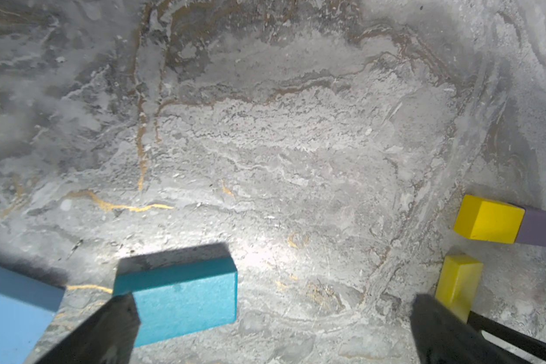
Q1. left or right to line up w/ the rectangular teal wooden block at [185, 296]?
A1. Left.

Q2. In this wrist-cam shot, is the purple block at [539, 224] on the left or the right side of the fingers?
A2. Right.

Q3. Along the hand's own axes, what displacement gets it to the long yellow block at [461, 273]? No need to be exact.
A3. 15 cm right, 10 cm down, 10 cm forward.

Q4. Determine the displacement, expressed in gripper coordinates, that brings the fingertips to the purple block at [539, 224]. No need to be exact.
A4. 23 cm right, 8 cm down, 14 cm forward.

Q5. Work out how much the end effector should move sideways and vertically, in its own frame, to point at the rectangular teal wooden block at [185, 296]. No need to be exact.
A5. 4 cm left, 4 cm down.

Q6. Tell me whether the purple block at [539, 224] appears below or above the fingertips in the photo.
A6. Above.

